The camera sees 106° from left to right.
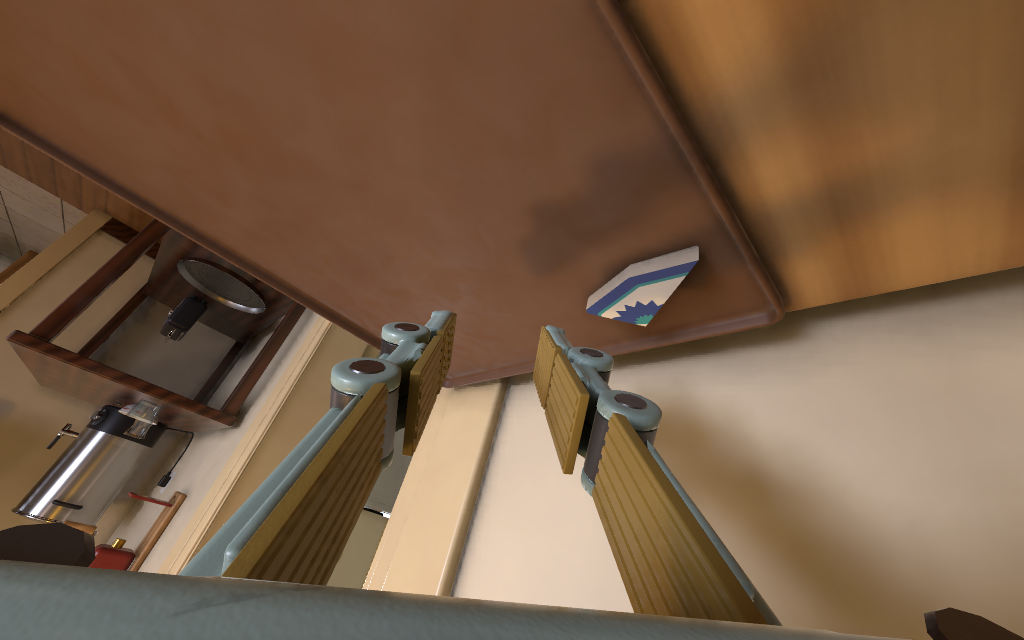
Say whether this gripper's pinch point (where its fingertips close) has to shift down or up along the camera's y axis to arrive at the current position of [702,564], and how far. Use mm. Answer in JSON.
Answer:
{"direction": "down", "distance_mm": 23}

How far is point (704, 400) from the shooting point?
27.8 centimetres

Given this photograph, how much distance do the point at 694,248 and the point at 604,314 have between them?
0.075 metres

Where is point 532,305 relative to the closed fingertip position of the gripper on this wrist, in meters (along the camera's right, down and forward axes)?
(0.025, -0.032, 0.105)

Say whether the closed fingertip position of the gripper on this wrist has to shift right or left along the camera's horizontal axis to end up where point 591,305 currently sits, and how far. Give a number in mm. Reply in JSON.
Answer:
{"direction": "right", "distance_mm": 63}

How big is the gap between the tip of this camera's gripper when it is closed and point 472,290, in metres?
0.119

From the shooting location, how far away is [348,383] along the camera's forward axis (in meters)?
0.113

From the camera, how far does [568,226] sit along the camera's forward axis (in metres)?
0.229

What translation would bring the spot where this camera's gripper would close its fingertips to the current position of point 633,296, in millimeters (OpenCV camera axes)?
(86, -36, 49)

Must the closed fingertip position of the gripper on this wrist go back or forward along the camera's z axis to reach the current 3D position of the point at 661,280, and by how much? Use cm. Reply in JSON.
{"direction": "forward", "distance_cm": 3.1}

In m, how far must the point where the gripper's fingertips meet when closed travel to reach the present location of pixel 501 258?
0.093

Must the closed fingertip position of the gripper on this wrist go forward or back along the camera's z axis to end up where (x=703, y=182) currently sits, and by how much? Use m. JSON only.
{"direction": "back", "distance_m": 0.023}

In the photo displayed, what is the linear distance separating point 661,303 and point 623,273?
0.103 feet

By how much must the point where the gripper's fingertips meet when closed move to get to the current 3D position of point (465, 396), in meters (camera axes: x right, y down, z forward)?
(-0.046, 0.069, 0.251)

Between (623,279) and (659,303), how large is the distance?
30 mm

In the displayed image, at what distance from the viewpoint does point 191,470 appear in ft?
4.273

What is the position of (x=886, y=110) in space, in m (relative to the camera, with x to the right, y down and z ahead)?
(0.144, -0.081, 0.148)

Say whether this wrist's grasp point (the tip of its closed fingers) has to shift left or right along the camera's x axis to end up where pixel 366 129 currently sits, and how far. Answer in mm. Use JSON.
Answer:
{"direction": "left", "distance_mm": 70}

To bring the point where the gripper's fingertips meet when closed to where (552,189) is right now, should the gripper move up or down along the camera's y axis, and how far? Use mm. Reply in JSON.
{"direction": "up", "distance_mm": 92}

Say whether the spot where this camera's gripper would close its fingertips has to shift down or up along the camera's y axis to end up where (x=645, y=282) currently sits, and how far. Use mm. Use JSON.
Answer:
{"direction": "up", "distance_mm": 43}
